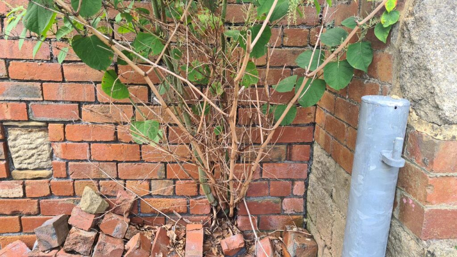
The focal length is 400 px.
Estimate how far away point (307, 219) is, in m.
1.911
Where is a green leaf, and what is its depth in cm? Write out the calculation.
Pixel: (92, 51)
Opposite edges: (72, 38), (110, 64)
Apparent size = √((110 - 72)² + (64 - 38)²) = 46 px
Real size ≈ 16.1 cm
Distance from the camera = focal length · real size / apparent size = 400 · 16.1 / 46 = 140.0 cm
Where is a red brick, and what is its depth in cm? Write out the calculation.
Pixel: (35, 71)
Opposite edges: (8, 69), (61, 72)
Apparent size = √((61 - 8)² + (72 - 69)²) = 53 px
Real size ≈ 22.8 cm
Distance from the camera = focal length · real size / apparent size = 400 · 22.8 / 53 = 172.1 cm
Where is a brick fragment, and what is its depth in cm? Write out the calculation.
Pixel: (52, 233)
Opposite edges: (38, 246), (66, 215)
Apparent size = √((66 - 38)² + (246 - 215)²) = 42 px
Real size ≈ 18.1 cm
Distance from the camera = focal length · real size / apparent size = 400 · 18.1 / 42 = 172.4 cm
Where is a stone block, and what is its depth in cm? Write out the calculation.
Pixel: (30, 147)
Opposite edges: (10, 128), (49, 167)
Apparent size = √((49 - 10)² + (167 - 128)²) = 55 px
Real size ≈ 25.3 cm
Distance from the camera = focal length · real size / apparent size = 400 · 25.3 / 55 = 184.0 cm
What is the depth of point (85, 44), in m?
1.387
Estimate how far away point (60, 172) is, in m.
1.833
